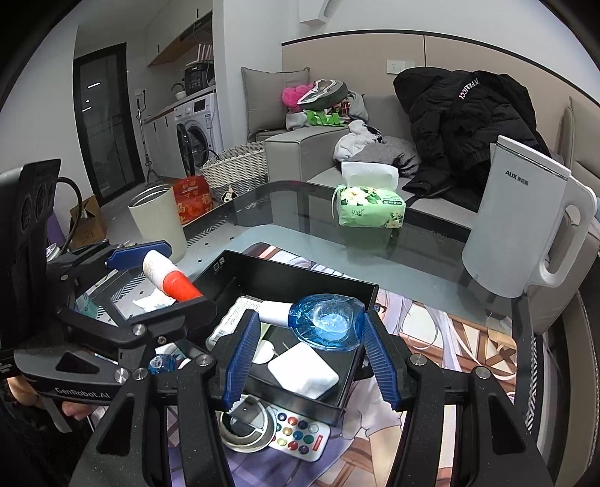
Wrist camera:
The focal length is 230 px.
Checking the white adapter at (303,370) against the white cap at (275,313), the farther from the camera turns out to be the white adapter.
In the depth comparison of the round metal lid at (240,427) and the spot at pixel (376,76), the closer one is the round metal lid at (240,427).
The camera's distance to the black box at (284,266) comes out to 23.2 cm.
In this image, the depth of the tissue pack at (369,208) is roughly 38.4 cm.
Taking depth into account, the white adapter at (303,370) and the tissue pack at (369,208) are 29.2 cm apart.
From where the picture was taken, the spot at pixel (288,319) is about 11.4 cm away.
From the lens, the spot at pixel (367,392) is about 19.0 cm away.
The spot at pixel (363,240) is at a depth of 39.1 cm.
